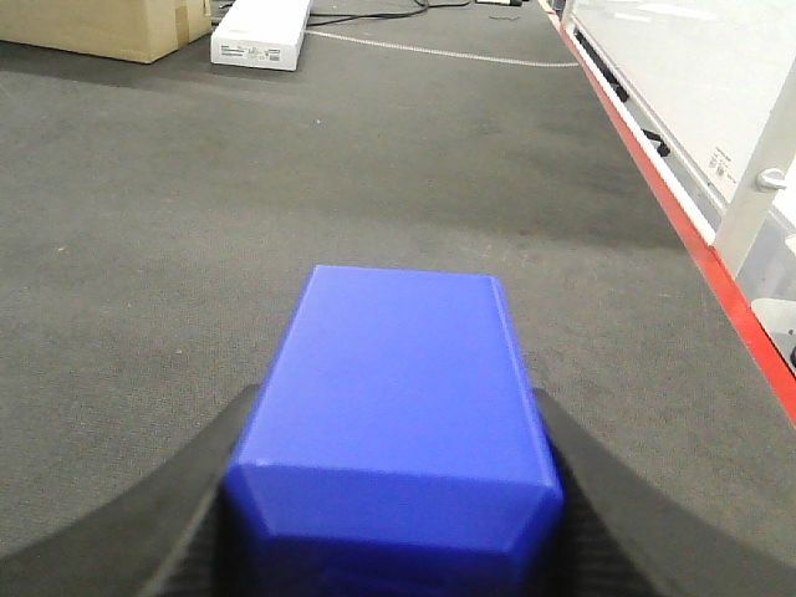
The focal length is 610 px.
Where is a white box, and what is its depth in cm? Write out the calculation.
Position in the image: (261, 31)
Opposite edges: (217, 29), (303, 35)
Size in pixels = sqrt((303 - 217)^2 + (35 - 29)^2) = 86 px
Actual size ≈ 14.4 cm
Distance from the camera = focal length * actual size / size in pixels = 610 * 14.4 / 86 = 102.1 cm
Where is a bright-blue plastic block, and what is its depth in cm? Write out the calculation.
Position in the image: (391, 472)
Opposite edges: (244, 431), (542, 431)
Size in pixels = 542 - 244 = 298 px
Actual size ≈ 4.4 cm
Distance from the camera = focal length * actual size / size in pixels = 610 * 4.4 / 298 = 9.0 cm
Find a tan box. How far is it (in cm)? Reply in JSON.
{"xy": [128, 30], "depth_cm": 97.3}
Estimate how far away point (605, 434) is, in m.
0.444
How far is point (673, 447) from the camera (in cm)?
44.1
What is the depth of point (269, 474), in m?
0.084
